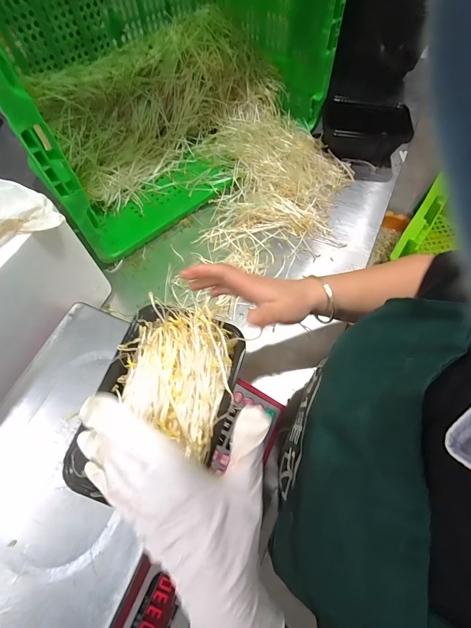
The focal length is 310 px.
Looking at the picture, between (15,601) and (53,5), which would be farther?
(53,5)

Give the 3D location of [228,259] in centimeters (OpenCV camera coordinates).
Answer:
(-1.3, -9.8, 54.9)

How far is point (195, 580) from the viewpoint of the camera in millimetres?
195

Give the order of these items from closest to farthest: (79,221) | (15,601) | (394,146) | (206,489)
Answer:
(206,489) → (15,601) → (79,221) → (394,146)

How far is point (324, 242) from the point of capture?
58.0cm

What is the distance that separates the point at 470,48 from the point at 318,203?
55.1cm

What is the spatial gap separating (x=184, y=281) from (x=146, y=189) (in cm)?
22.3

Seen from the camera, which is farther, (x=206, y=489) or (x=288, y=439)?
(x=288, y=439)

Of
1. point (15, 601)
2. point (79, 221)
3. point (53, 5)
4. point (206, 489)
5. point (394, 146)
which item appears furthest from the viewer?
point (394, 146)

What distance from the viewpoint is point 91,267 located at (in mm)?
453

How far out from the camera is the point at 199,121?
2.149 feet

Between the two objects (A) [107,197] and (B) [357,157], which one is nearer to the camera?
(A) [107,197]

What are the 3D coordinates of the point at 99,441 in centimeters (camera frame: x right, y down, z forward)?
(-10.6, 9.9, 23.7)

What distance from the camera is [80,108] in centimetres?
53.9

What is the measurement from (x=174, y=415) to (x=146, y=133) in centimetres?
57.5

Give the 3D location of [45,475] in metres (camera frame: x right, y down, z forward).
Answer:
(-0.196, 0.166, 0.314)

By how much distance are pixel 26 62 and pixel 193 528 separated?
0.737 m

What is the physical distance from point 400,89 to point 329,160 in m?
0.395

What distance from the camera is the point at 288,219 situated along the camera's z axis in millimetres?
587

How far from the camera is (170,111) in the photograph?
626 millimetres

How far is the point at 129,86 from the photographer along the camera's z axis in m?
0.553

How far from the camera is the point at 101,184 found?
55.5cm

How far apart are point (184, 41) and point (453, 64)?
652 millimetres
